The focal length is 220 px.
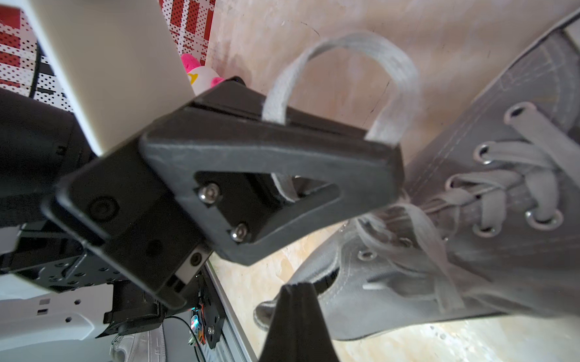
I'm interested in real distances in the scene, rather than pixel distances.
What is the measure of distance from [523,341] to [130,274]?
0.180 metres

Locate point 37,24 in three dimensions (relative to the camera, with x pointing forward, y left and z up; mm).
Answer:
(67, 77, 44)

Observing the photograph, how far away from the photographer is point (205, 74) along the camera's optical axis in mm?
342

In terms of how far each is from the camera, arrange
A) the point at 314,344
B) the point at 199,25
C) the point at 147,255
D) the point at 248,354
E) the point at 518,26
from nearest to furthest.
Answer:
the point at 314,344 < the point at 147,255 < the point at 518,26 < the point at 248,354 < the point at 199,25

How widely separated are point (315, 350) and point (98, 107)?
0.350 feet

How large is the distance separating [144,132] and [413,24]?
0.609ft

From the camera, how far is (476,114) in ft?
0.305

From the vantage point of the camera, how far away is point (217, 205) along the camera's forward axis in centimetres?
8.5

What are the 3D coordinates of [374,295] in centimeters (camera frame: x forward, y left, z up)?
(11.3, -4.3, -5.5)

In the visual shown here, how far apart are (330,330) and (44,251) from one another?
0.679 feet

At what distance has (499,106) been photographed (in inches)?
3.47

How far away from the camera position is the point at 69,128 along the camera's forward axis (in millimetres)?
120

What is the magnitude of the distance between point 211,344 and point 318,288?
1.083 ft

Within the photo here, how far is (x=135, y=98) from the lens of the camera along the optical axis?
9.2 cm

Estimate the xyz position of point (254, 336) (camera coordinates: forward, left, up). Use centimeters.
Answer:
(28.8, 4.5, -18.7)

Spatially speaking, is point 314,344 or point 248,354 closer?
point 314,344

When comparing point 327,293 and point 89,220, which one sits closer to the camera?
point 89,220

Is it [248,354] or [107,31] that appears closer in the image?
[107,31]

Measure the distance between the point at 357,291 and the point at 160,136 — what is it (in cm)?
11.3

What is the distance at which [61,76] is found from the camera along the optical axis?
2.89 inches

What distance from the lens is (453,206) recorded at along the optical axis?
9.0cm

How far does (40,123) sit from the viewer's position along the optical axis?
0.369 ft

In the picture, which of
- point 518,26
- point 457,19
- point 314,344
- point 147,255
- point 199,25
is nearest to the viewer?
point 314,344
